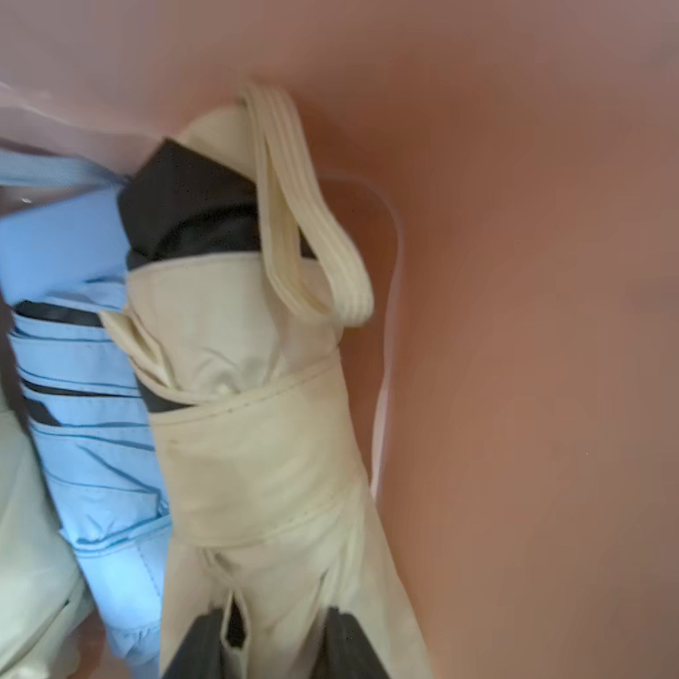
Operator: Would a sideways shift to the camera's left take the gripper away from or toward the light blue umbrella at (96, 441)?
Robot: Toward.
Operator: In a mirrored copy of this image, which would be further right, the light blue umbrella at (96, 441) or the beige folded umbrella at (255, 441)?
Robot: The light blue umbrella.
